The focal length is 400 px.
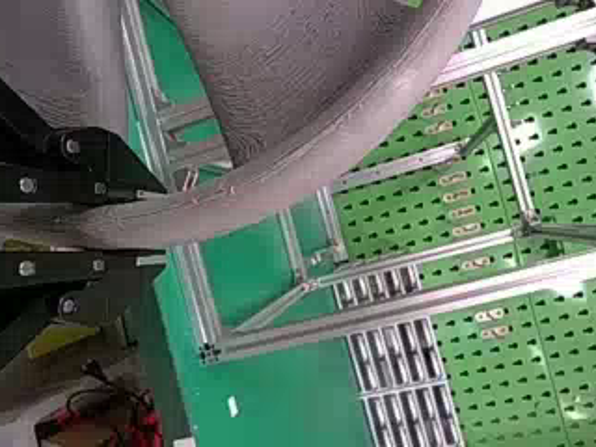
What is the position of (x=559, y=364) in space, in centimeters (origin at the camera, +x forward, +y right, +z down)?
(104.2, 72.0, 38.8)

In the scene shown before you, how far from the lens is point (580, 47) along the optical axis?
1.030ft

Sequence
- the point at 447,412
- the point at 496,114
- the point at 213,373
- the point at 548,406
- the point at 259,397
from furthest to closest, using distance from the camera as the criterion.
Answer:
1. the point at 548,406
2. the point at 447,412
3. the point at 496,114
4. the point at 259,397
5. the point at 213,373

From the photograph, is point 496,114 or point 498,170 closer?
point 496,114

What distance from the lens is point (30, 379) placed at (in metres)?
1.063

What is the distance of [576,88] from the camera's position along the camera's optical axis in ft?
3.374

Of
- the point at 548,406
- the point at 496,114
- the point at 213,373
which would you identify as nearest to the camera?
the point at 213,373

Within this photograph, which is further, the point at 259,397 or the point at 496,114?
the point at 496,114

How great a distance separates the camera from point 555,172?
3.423 feet

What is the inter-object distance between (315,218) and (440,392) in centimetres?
54.5

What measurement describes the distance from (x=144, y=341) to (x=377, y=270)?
19.27 inches

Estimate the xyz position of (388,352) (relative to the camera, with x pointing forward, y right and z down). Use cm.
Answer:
(101.0, 23.2, 33.1)

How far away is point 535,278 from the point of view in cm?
31.6

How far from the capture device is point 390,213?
45.61 inches

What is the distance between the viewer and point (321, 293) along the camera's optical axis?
3.117 ft

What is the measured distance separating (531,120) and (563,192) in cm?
21.7

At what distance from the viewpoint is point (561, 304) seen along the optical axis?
40.96 inches

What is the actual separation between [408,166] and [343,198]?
0.210 metres

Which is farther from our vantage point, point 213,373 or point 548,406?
point 548,406

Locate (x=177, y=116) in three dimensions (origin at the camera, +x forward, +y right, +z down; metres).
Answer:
(0.411, -0.119, -0.107)

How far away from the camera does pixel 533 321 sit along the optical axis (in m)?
1.058

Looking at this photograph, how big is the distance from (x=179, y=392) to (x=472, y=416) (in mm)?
1041

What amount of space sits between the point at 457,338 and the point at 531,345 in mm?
201
